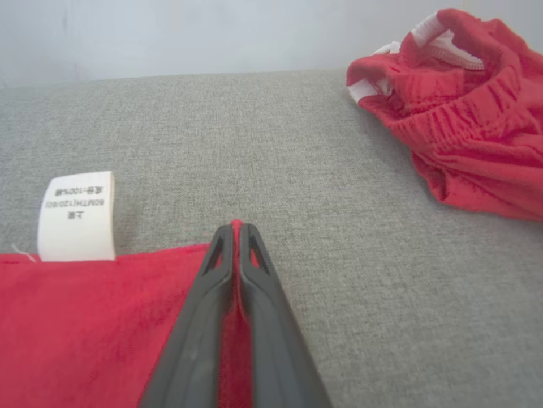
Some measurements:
Query: Can you estimate how far the elastic waistband at 490,124 is from the white care label at 78,216 (mm)? Answer in a sentence.
Result: Going straight from the white care label at 78,216 to the elastic waistband at 490,124 covers 163 millimetres.
Query: Please compute the straight-line distance between the point at 72,267 and the point at 42,233. [mm] Answer in a sentence.
Result: In the real scene, the point at 72,267 and the point at 42,233 are separated by 18 millimetres, point to point.
Query: Which is further into the scene, the elastic waistband at 490,124 or the white care label at 78,216? Answer in a sentence.
Result: Of the elastic waistband at 490,124 and the white care label at 78,216, the more distant from the viewpoint is the elastic waistband.
Query: Compared with the point at 42,233, is the point at 350,221 farther from the camera?
Result: Yep
